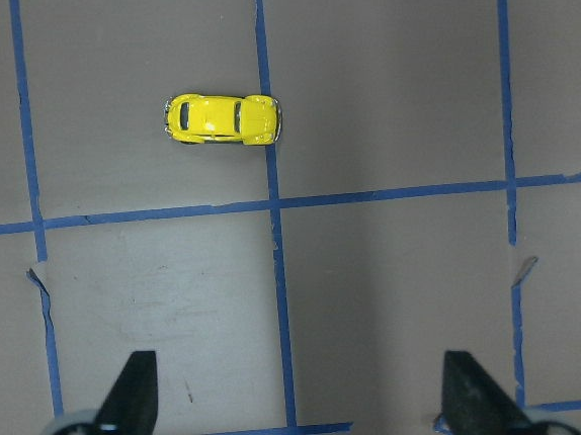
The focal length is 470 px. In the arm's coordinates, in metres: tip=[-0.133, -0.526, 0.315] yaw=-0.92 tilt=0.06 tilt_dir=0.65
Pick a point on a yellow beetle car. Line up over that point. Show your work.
Yellow beetle car: at (197, 118)
Where the gripper would land: (272, 234)
Error right in the picture ≈ -0.071 m
Error up in the picture ≈ 0.115 m
Picture right, in the arm's axes = (cos(yaw), sin(yaw)) = (cos(-0.92), sin(-0.92)) = (0.606, -0.796)
Picture up, in the arm's axes = (-sin(yaw), cos(yaw)) = (0.796, 0.606)
Move = error right * picture right + error up * picture up = -0.071 * (0.606, -0.796) + 0.115 * (0.796, 0.606) = (0.049, 0.126) m
Target = tip + move = (-0.133, -0.526) + (0.049, 0.126) = (-0.084, -0.400) m
Length of the move = sqrt(0.049^2 + 0.126^2) = 0.135 m
Lined up already (within 0.02 m)? 0.135 >= 0.02, so no
